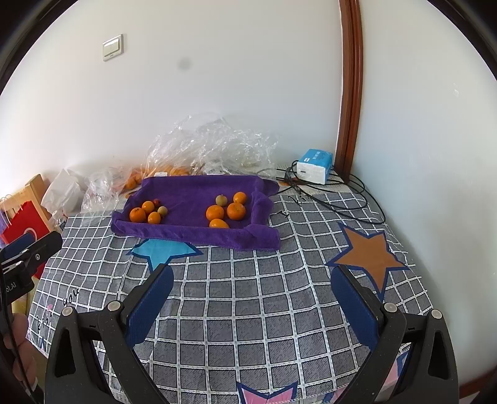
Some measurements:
[request] Would the blue-white box make it through a 5.3 centimetres-wide passage?
[reply] no
[request] Need to know the nearer one: the oval orange @ <214, 212> or the purple towel @ <187, 197>.
[reply] the oval orange
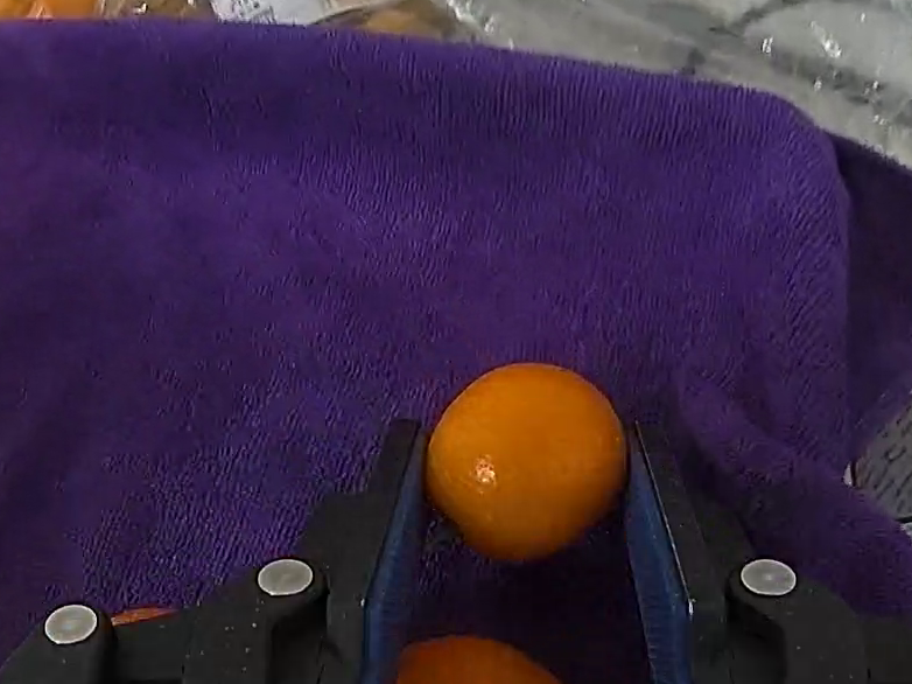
[request] Would the orange @ <527, 456> make it through a 7 centimetres-wide passage?
[reply] yes
[request] Need to know the nearer one: the orange @ <527, 456> or the purple towel.
[reply] the orange
